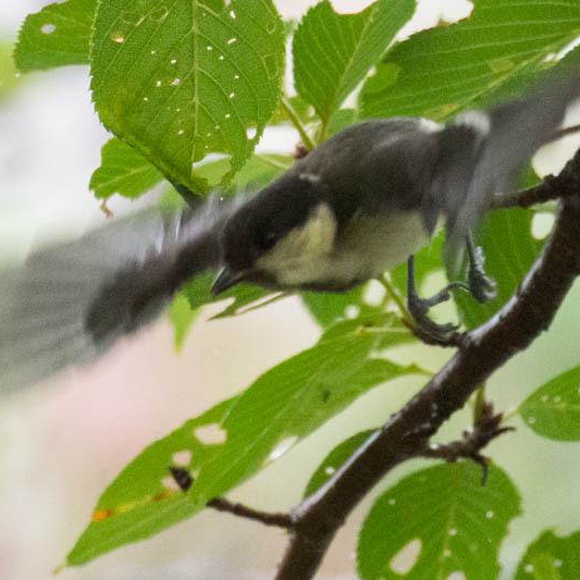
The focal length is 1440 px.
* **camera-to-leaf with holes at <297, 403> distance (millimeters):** 307
